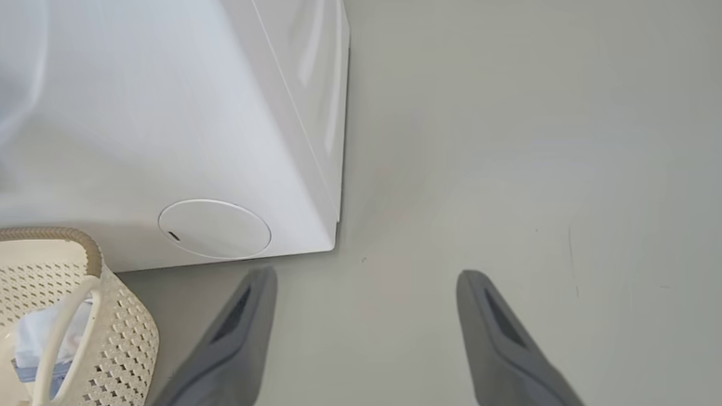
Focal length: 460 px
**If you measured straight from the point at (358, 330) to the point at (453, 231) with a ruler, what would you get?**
0.144 m

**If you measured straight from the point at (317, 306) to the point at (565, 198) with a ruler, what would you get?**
0.281 m

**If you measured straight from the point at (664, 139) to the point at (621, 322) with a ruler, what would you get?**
0.224 m

